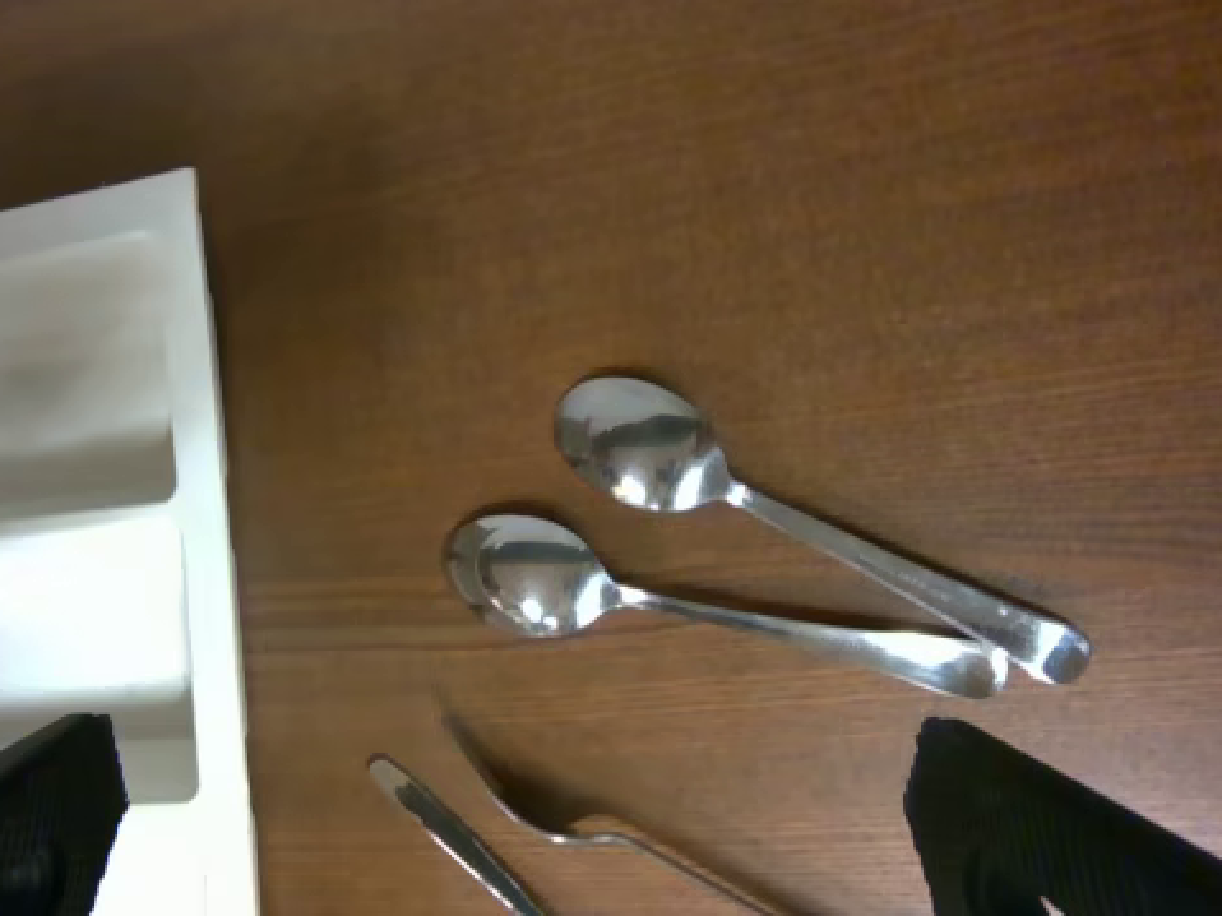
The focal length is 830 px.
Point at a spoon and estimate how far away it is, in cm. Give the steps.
Position in the image: (633, 435)
Edges: (560, 403), (1085, 666)
Size in the image = √((1085 − 560)² + (666 − 403)²) = 587 px
Physical size ≈ 19.1 cm
Distance from the camera = focal length × physical size / size in the image = 830 × 19.1 / 587 = 27.0 cm
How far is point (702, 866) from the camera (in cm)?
28.4
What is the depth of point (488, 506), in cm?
31.0
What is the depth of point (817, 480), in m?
0.284
